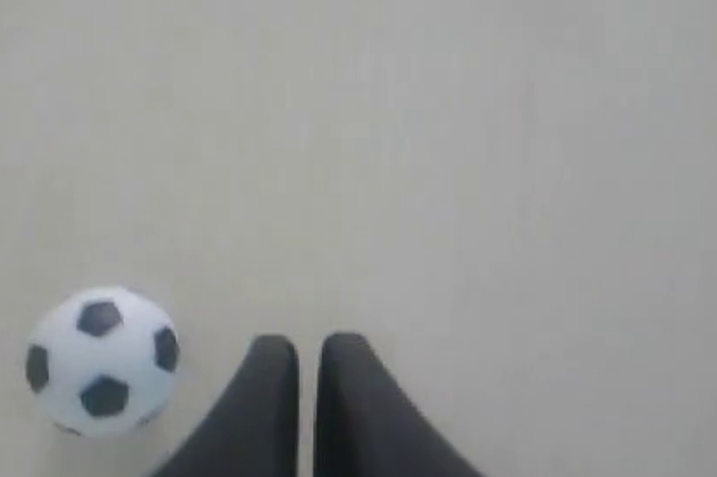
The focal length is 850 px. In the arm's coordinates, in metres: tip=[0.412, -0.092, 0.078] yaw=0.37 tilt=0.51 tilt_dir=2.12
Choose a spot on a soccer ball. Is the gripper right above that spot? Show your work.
Soccer ball: pixel (105, 359)
Where the gripper would land: (354, 392)
Offset right in the picture ≈ -0.052 m
Offset up in the picture ≈ 0.009 m
Picture right, in the arm's axes = (cos(yaw), sin(yaw)) = (cos(0.37), sin(0.37)) = (0.932, 0.362)
Picture up, in the arm's axes = (-sin(yaw), cos(yaw)) = (-0.362, 0.932)
Move = offset right * picture right + offset up * picture up = -0.052 * (0.932, 0.362) + 0.009 * (-0.362, 0.932) = (-0.052, -0.010) m
Goal = tip + move = (0.412, -0.092) + (-0.052, -0.010) = (0.360, -0.102) m
Length of the move = sqrt((-0.052)^2 + (-0.010)^2) = 0.053 m
Lined up (within 0.02 m)? 0.053 >= 0.02, so no
